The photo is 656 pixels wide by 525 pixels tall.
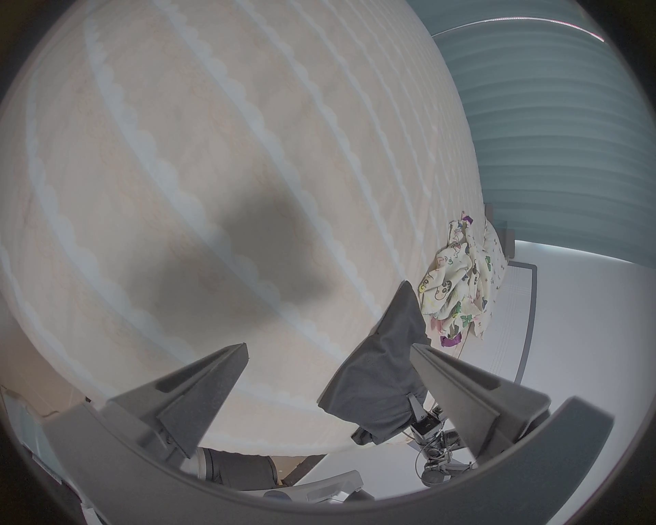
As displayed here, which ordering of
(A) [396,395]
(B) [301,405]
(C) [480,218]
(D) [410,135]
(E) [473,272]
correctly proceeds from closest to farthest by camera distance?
(B) [301,405], (D) [410,135], (A) [396,395], (E) [473,272], (C) [480,218]

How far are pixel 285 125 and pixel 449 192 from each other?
439 mm

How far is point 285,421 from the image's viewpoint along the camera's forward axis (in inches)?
6.50

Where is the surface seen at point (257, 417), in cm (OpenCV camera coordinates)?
(-7.3, 16.2, 14.1)

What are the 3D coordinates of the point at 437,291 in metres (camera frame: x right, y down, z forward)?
(0.221, 0.058, 0.317)

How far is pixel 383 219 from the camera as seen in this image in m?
0.217

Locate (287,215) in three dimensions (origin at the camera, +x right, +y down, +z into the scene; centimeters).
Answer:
(-3.2, -3.8, 13.8)

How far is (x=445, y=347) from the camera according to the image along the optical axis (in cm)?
62.0

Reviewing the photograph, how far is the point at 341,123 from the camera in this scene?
15.6 cm

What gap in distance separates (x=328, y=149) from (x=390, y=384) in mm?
345

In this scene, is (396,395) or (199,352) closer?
(199,352)

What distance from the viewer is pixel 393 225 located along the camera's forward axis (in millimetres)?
232

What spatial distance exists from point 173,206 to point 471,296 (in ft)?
1.819

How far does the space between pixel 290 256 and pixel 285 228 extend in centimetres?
2.3

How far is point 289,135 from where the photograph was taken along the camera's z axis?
0.126 metres

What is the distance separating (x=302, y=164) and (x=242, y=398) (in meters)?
0.218

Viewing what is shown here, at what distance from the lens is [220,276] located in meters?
0.113

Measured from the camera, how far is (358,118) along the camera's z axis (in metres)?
0.167

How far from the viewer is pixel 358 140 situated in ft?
0.567

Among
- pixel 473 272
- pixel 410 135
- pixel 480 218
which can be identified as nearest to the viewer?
pixel 410 135

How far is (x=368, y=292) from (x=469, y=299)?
1.129 ft

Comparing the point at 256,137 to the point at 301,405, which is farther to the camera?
the point at 301,405

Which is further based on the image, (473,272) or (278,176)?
(473,272)
